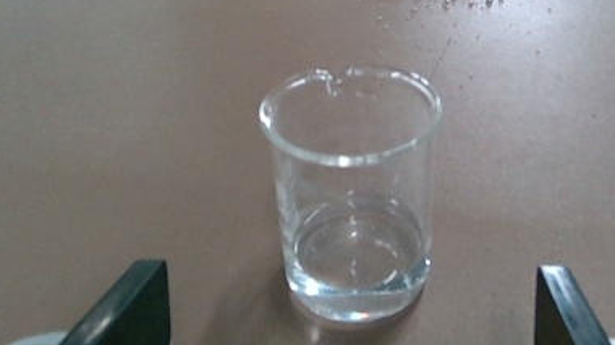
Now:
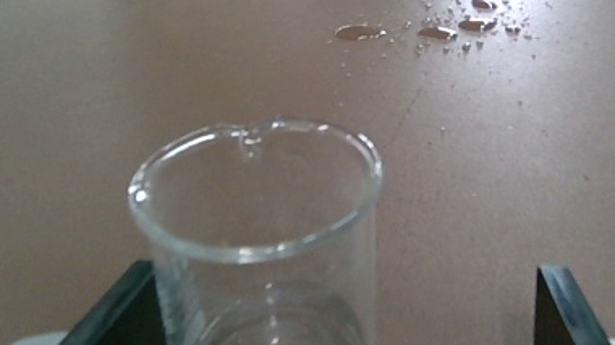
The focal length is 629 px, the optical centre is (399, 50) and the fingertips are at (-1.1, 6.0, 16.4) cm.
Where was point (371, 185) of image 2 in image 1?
[432, 116]
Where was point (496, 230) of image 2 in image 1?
[517, 157]
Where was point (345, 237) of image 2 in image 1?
[412, 154]
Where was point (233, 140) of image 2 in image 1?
[322, 82]
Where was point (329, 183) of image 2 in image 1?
[396, 116]
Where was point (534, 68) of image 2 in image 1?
[550, 21]
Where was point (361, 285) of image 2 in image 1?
[422, 192]
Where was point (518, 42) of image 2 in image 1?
out of view
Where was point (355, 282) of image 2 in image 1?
[417, 189]
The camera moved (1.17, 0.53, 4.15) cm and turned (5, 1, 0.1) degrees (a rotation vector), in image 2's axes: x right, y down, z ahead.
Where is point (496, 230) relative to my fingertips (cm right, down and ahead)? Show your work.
Match in image 1: (517, 157)
Lens distortion: small, but the shift is too small to rely on once the turn is undone
Depth by eye ≈ 20.0 cm
Right of the camera = (x - centre x) · depth / focal length = (496 - 399) · 20.0 / 629 = 3.1 cm
Down from the camera = (y - centre y) · depth / focal length = (230 - 50) · 20.0 / 629 = 5.7 cm
From the fingertips = (right, down, depth) - fingertips = (3.1, 5.7, 20.0) - (-1.1, 6.0, 16.4) = (4.2, -0.3, 3.6) cm
If I closed now, would that point be between the fingertips? no
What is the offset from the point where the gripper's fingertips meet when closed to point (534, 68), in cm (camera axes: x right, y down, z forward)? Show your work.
Match in image 1: (550, 21)
Lens distortion: small
Corrected for the turn = (550, 21) rotated by (-5, -1, -0.1) degrees = (538, 76)
Shift in y = 76 - 68 = 8 px, too small to triangulate
Depth by eye ≈ 32.5 cm
Right of the camera = (x - centre x) · depth / focal length = (534 - 399) · 32.5 / 629 = 7.0 cm
Down from the camera = (y - centre y) · depth / focal length = (68 - 50) · 32.5 / 629 = 0.9 cm
From the fingertips = (right, down, depth) - fingertips = (7.0, 0.9, 32.5) - (-1.1, 6.0, 16.4) = (8.1, -5.1, 16.1) cm
If I closed now, would that point be between the fingertips? no
